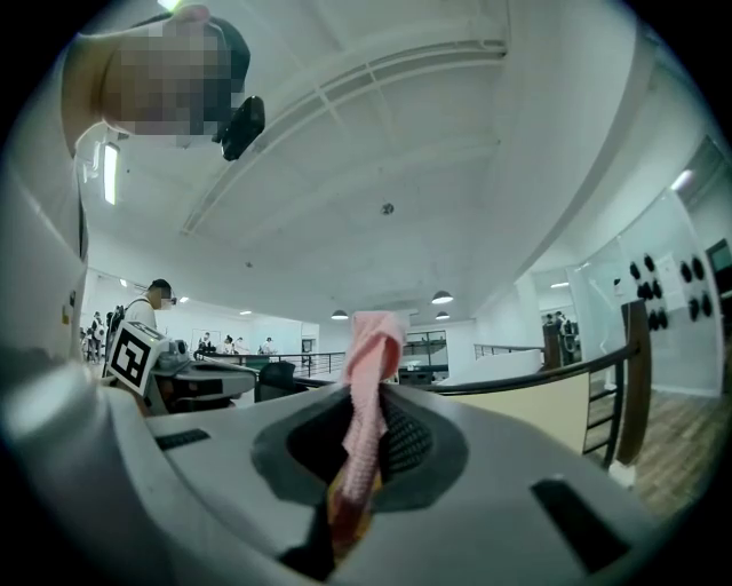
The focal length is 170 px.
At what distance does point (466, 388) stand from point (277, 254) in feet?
13.955

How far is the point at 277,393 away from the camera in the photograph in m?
1.026

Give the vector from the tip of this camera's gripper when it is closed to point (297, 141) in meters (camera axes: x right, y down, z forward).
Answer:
(-0.857, -1.963, 1.520)

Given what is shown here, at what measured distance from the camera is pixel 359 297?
6023 mm

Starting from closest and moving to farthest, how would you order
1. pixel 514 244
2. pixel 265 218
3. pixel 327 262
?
1. pixel 514 244
2. pixel 265 218
3. pixel 327 262

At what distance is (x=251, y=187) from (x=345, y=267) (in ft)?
9.143

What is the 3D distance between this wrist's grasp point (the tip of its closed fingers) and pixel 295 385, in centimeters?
115.8

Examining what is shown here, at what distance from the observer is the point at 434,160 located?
6.426ft

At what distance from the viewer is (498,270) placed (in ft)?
9.186

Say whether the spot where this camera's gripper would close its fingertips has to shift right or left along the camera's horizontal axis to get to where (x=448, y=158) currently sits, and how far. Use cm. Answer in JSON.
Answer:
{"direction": "right", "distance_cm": 112.8}

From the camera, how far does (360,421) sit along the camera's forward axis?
0.091 meters

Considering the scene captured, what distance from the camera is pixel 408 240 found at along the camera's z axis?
357.4cm

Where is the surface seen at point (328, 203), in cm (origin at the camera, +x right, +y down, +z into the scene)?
(-65.0, -154.2, 263.7)

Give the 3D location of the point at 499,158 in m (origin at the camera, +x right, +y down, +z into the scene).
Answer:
(1.718, -1.800, 1.574)

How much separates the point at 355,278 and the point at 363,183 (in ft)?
9.720

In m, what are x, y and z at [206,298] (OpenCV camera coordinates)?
(-3.373, 0.047, 2.837)

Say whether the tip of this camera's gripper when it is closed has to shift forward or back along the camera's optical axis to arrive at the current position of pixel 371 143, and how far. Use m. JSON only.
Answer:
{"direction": "forward", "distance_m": 1.663}

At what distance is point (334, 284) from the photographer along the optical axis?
207.08 inches

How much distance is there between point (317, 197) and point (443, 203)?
211.9cm

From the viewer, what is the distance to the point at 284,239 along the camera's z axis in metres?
3.325

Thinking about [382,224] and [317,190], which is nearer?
[317,190]

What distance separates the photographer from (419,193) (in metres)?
2.510

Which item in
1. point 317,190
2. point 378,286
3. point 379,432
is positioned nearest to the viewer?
point 379,432

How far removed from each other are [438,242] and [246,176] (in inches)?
147.07

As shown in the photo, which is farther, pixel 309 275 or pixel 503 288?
pixel 309 275

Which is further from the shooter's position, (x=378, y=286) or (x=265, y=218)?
(x=378, y=286)

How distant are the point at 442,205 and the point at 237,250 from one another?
4.433 meters
